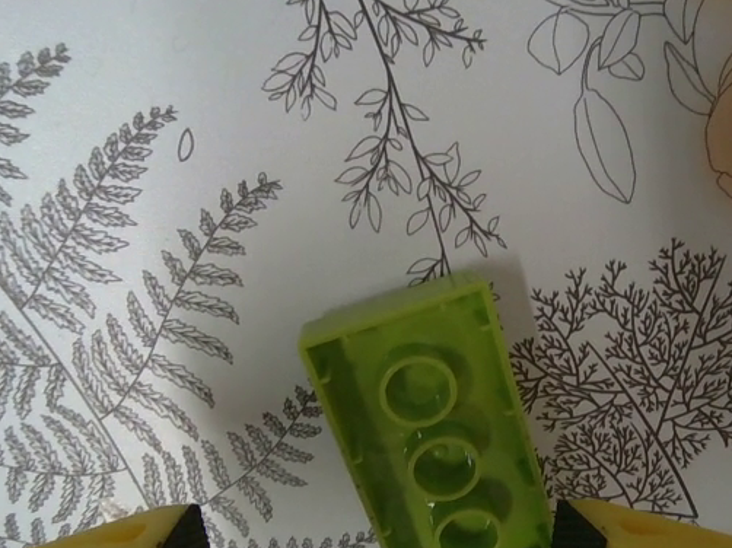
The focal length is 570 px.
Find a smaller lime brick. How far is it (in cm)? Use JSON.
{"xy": [407, 365], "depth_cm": 10.0}
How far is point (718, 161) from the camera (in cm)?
9.8
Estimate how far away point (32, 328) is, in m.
0.102
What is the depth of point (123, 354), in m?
0.104
